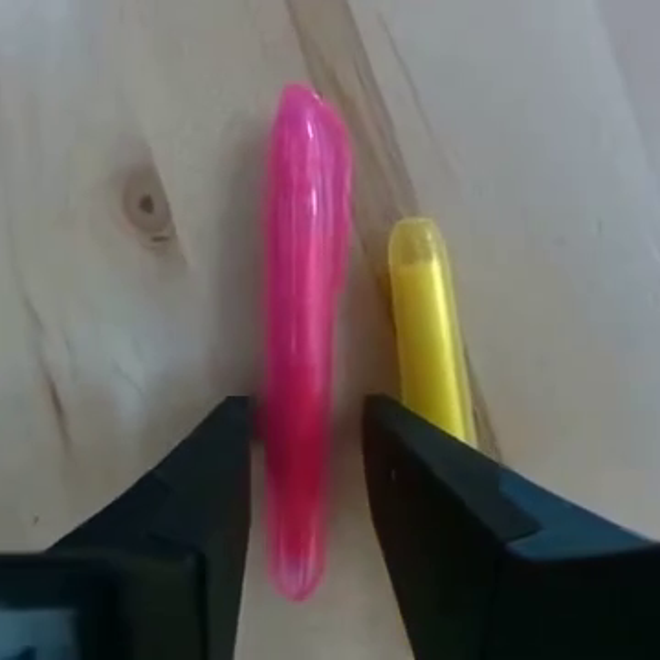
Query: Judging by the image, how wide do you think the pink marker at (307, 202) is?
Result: Approx. 1.1 centimeters
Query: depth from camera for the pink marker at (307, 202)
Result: Approx. 9.7 centimeters
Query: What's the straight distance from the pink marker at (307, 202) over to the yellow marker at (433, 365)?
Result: Approx. 3.3 centimeters
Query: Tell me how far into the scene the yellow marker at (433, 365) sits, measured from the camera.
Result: Approx. 9.6 centimeters
